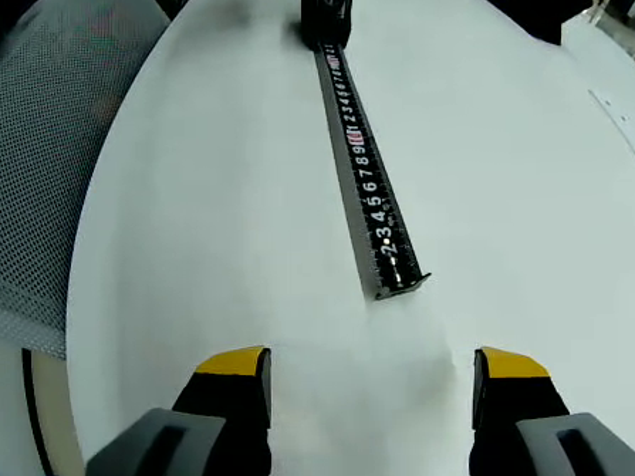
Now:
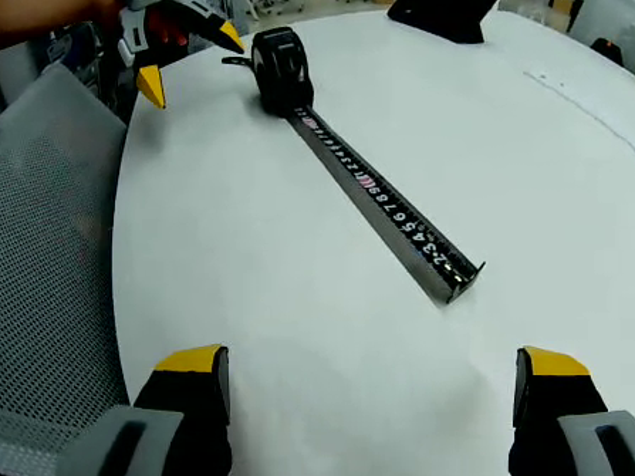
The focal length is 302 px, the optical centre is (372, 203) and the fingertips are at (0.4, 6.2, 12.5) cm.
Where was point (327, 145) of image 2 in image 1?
[336, 89]
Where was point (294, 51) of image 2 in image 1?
out of view
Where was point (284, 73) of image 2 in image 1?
[323, 5]
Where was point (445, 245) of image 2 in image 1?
[401, 236]
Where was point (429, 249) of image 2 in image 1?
[383, 233]
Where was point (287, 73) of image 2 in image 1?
[325, 6]
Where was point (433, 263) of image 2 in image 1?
[379, 251]
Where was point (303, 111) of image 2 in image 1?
[332, 48]
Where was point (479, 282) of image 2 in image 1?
[421, 290]
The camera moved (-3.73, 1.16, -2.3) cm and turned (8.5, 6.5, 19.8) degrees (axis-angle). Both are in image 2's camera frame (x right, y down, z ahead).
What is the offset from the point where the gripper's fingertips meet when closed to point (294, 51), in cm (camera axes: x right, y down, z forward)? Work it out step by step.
Same point in image 1: out of view, so can't triangulate
Depth ~ 26.3 cm
Right of the camera ~ -7.6 cm
Down from the camera ~ -14.9 cm
Offset = (right, down, depth) - fingertips = (-7.6, -14.9, 26.3) - (0.4, 6.2, 12.5) = (-8.0, -21.1, 13.8) cm
Between the fingers? no
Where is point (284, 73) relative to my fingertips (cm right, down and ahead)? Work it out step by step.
Same point in image 1: (323, 5)
Lens distortion: too large to triangulate
Depth ~ 26.8 cm
Right of the camera ~ -8.6 cm
Down from the camera ~ -12.8 cm
Offset = (right, down, depth) - fingertips = (-8.6, -12.8, 26.8) - (0.4, 6.2, 12.5) = (-9.0, -19.0, 14.3) cm
Between the fingers? no
